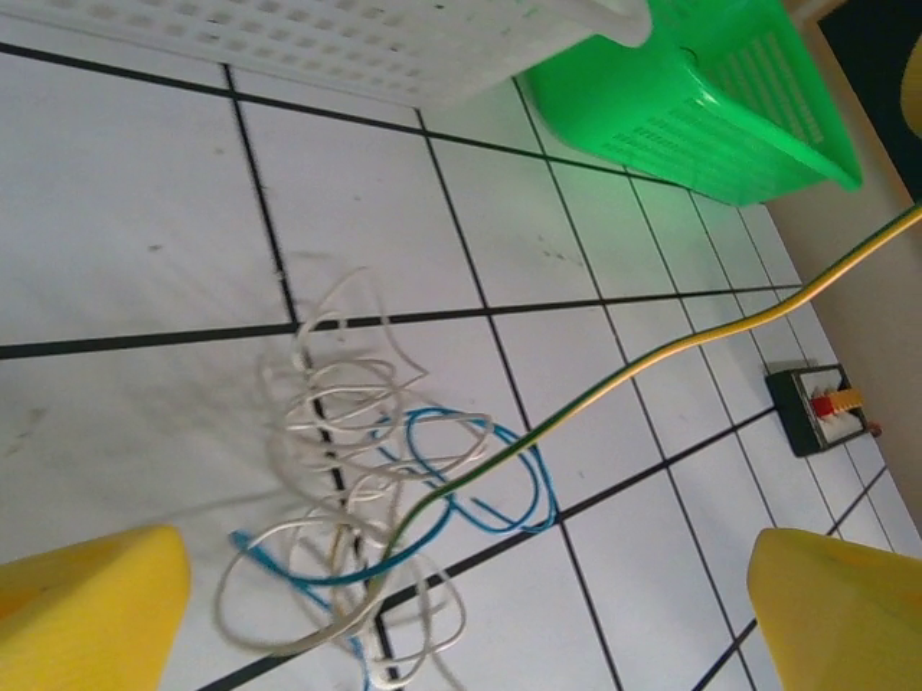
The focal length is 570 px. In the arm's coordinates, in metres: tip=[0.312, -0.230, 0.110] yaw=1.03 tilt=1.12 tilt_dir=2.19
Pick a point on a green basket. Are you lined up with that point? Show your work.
Green basket: pixel (718, 108)
Going straight down, the gripper lands at: (243, 600)
Error right in the picture ≈ 0.175 m
Error up in the picture ≈ 0.250 m
Picture right, in the arm's axes = (cos(yaw), sin(yaw)) = (cos(1.03), sin(1.03)) = (0.515, 0.857)
Picture up, in the arm's axes = (-sin(yaw), cos(yaw)) = (-0.857, 0.515)
Move = error right × picture right + error up × picture up = 0.175 × (0.515, 0.857) + 0.250 × (-0.857, 0.515) = (-0.124, 0.279) m
New position = tip + move = (0.312, -0.230) + (-0.124, 0.279) = (0.188, 0.049) m
Distance to move = √((-0.124)² + 0.279²) = 0.305 m
Lined up (within 0.02 m)? 0.305 ≥ 0.02, so no
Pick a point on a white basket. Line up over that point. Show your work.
White basket: pixel (405, 51)
Going straight down, the gripper lands at: (243, 600)
Error right in the picture ≈ 0.007 m
Error up in the picture ≈ 0.198 m
Picture right, in the arm's axes = (cos(yaw), sin(yaw)) = (cos(1.03), sin(1.03)) = (0.515, 0.857)
Picture up, in the arm's axes = (-sin(yaw), cos(yaw)) = (-0.857, 0.515)
Move = error right × picture right + error up × picture up = 0.007 × (0.515, 0.857) + 0.198 × (-0.857, 0.515) = (-0.166, 0.108) m
New position = tip + move = (0.312, -0.230) + (-0.166, 0.108) = (0.146, -0.122) m
Distance to move = √((-0.166)² + 0.108²) = 0.198 m
Lined up before the move (within 0.02 m)? 0.198 ≥ 0.02, so no
